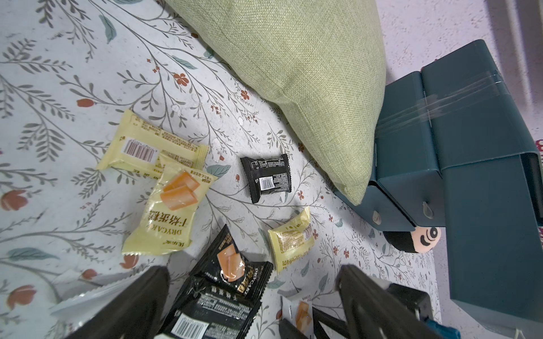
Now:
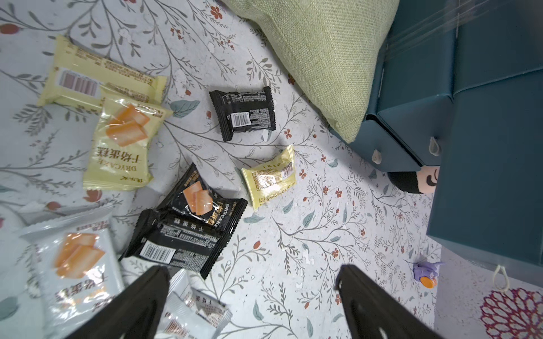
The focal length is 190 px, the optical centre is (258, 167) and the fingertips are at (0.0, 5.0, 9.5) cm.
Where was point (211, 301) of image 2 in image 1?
out of view
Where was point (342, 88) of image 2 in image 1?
[351, 159]
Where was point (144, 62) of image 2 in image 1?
[188, 131]
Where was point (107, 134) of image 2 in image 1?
[161, 198]
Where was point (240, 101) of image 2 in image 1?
[266, 167]
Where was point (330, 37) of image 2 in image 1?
[344, 122]
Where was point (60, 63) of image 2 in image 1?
[127, 134]
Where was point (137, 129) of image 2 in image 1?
[188, 194]
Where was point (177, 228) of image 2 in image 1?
[213, 297]
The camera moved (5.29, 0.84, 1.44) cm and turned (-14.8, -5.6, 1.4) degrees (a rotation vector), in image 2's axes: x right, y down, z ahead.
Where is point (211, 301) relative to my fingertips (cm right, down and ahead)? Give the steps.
Match in image 1: out of view, so can't triangulate
Depth by eye ~ 20.5 cm
Right of the camera ~ -5.0 cm
Down from the camera ~ 13.6 cm
From the fingertips = (right, down, depth) - fingertips = (-5.0, 13.6, 20.5) - (0.0, 5.0, 9.5) = (-5.0, 8.6, 11.0) cm
Would the fingertips close on that exact spot? no
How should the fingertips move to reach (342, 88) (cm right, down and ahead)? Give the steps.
Match in image 1: (351, 159)
Lens distortion: small
Without the rotation = (351, 159) rotated by (14.8, 5.6, -1.4) degrees = (380, 103)
Parallax in x = 380 - 342 = 38 px
Pixels from centre = 380 - 258 = 122 px
Depth = (focal length * move right - pixels from centre * move ahead) / parallax = (190 * 5.29 - 122 * 1.44) / 38 = (1005.1 - 175.68) / 38 = 829.42 / 38 = 21.8 cm
Right of the camera ~ 9.8 cm
Down from the camera ~ -8.6 cm
From the fingertips = (right, down, depth) - fingertips = (9.8, -8.6, 21.8) - (0.0, 5.0, 9.5) = (9.8, -13.6, 12.3) cm
Would the fingertips close on that exact spot? no
